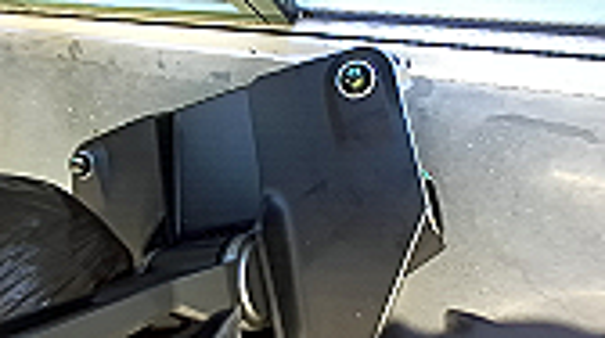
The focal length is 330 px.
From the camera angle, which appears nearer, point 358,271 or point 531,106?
point 358,271

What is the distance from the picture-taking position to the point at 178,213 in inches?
22.44

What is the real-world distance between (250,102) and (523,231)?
0.591m

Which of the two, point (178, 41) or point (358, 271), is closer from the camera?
point (358, 271)

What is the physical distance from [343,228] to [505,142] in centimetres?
42.6

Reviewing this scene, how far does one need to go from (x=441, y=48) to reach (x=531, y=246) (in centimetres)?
43.8

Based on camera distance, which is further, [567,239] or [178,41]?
[178,41]

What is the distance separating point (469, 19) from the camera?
0.641 m

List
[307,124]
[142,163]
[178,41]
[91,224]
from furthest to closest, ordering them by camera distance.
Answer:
[178,41] > [142,163] > [307,124] > [91,224]

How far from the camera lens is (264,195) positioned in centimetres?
49.3

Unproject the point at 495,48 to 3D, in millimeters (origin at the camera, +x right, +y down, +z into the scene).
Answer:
(382, -238, 639)

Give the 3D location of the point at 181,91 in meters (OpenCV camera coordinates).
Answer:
(-0.323, -0.209, 0.876)

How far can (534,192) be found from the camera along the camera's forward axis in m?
0.640

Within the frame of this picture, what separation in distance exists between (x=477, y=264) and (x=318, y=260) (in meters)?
0.410

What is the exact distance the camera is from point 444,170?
0.685 meters

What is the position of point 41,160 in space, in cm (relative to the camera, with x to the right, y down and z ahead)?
(-85.2, -2.9, 106.1)

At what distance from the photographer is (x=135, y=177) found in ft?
1.935

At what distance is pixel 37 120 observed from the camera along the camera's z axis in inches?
41.78

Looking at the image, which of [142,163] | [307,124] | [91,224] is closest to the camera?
[91,224]

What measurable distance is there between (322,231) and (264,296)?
0.125 meters

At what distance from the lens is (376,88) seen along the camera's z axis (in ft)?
1.436

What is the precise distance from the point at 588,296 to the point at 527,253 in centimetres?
12.7

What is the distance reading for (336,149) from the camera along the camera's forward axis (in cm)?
45.7
